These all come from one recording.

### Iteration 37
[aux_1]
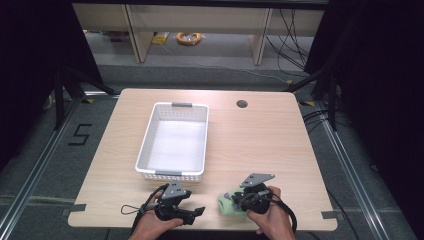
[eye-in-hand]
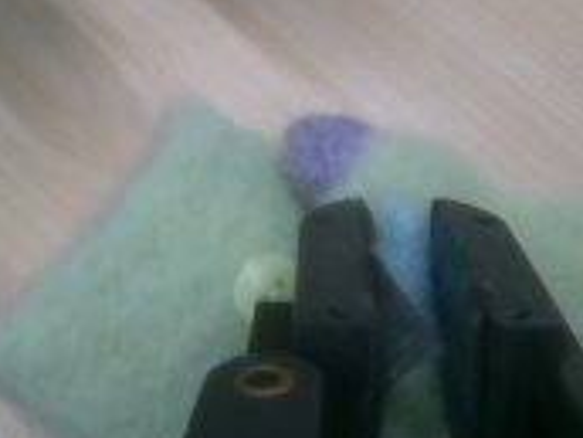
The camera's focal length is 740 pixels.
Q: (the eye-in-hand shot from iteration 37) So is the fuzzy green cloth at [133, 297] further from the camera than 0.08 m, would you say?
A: yep
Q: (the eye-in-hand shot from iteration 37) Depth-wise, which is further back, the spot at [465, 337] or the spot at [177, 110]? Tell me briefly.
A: The spot at [177, 110], I'd say.

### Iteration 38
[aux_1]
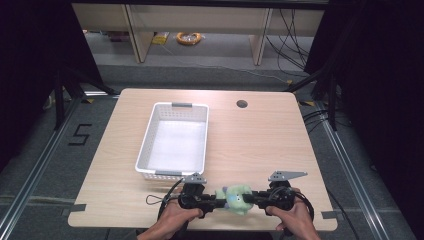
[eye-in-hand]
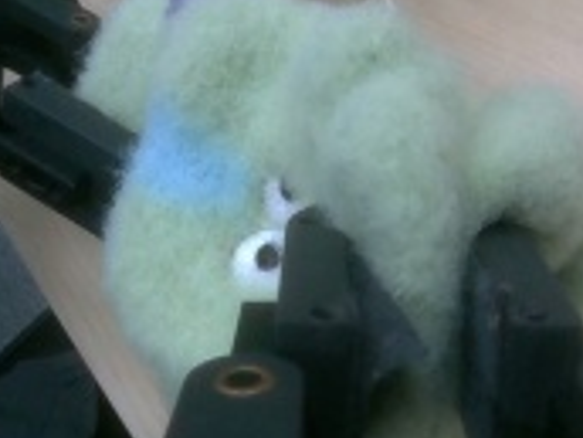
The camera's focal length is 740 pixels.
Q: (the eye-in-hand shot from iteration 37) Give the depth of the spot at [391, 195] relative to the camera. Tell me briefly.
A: About 0.155 m.
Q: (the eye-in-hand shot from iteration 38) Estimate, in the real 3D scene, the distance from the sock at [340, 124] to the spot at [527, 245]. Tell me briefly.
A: Close to 0.026 m.
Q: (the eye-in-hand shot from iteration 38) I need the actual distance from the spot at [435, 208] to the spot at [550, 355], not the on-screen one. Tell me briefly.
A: Roughly 0.020 m.
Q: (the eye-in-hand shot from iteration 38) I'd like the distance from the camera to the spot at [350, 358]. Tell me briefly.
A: Around 0.072 m.
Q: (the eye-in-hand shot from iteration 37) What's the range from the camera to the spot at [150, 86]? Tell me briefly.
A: Maybe 0.183 m.
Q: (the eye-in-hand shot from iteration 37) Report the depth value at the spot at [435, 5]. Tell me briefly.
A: Looks like 0.181 m.
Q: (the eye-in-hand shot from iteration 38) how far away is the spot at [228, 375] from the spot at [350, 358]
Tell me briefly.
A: Around 0.012 m, point to point.
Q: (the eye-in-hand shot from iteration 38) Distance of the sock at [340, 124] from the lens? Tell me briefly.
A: It's 0.085 m away.
